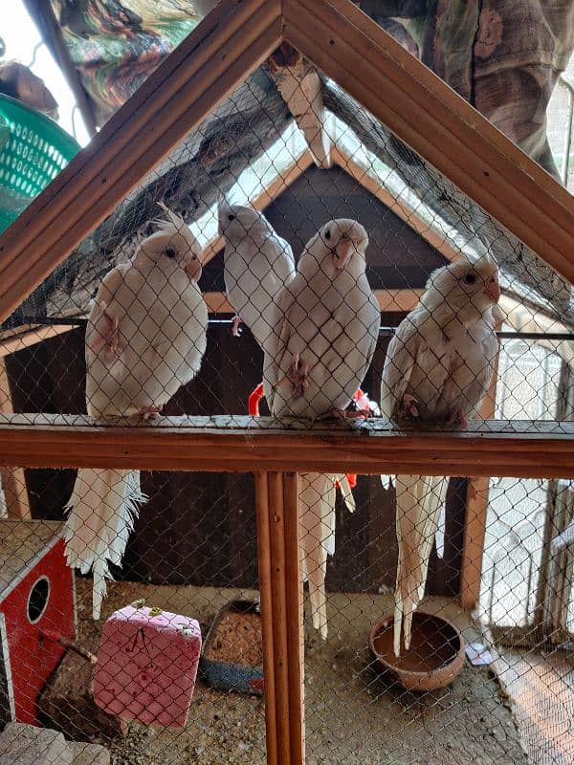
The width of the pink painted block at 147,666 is 4.7in.
